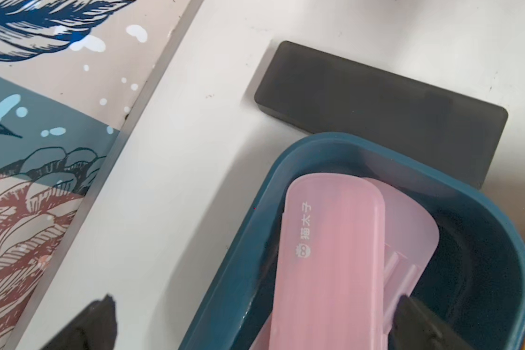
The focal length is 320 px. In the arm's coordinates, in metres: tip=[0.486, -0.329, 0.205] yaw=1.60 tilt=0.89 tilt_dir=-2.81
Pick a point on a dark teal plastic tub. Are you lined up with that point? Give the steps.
Dark teal plastic tub: pixel (512, 248)
Where the gripper would land, going straight down: (324, 283)
Offset right in the image ≈ 0.109 m
Offset up in the image ≈ 0.020 m
Image right, in the arm's axes = (cos(yaw), sin(yaw)) = (cos(1.60), sin(1.60)) = (-0.029, 1.000)
Image up, in the arm's axes = (-sin(yaw), cos(yaw)) = (-1.000, -0.029)
Move = offset right × image right + offset up × image up = 0.109 × (-0.029, 1.000) + 0.020 × (-1.000, -0.029) = (-0.023, 0.108) m
New position = tip + move = (0.486, -0.329) + (-0.023, 0.108) = (0.463, -0.221) m
Distance to move = √((-0.023)² + 0.108²) = 0.110 m
Lined up (within 0.02 m)? 0.110 ≥ 0.02, so no
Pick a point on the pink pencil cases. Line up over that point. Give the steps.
Pink pencil cases: pixel (330, 272)
Where the gripper would land, going straight down: (324, 283)
Offset right in the image ≈ 0.005 m
Offset up in the image ≈ 0.007 m
Image right, in the arm's axes = (cos(yaw), sin(yaw)) = (cos(1.60), sin(1.60)) = (-0.029, 1.000)
Image up, in the arm's axes = (-sin(yaw), cos(yaw)) = (-1.000, -0.029)
Move = offset right × image right + offset up × image up = 0.005 × (-0.029, 1.000) + 0.007 × (-1.000, -0.029) = (-0.007, 0.005) m
New position = tip + move = (0.486, -0.329) + (-0.007, 0.005) = (0.479, -0.324) m
Distance to move = √((-0.007)² + 0.005²) = 0.009 m
Lined up before the move (within 0.02 m)? 0.009 < 0.02, so yes
